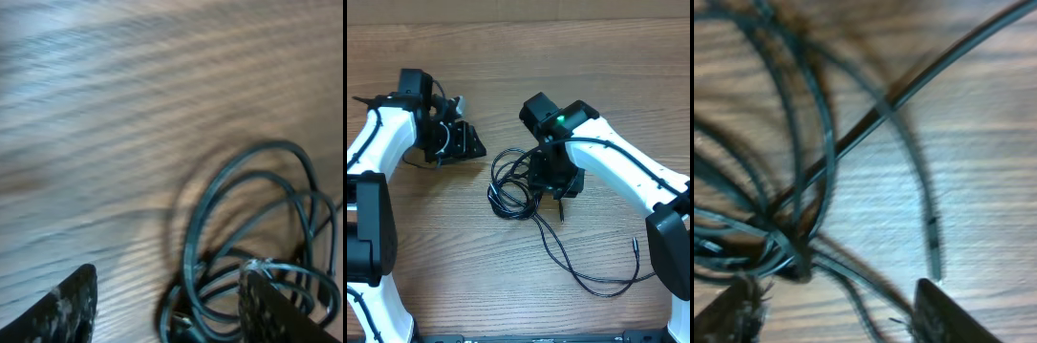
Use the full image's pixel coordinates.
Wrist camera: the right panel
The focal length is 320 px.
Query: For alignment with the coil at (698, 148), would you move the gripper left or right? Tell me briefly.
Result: It's left for the coil at (698, 148).
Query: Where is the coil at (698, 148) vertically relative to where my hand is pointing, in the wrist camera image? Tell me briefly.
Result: About 23 millimeters up.
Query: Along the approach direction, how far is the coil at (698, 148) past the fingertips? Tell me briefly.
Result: The coil at (698, 148) is 64 millimeters ahead.
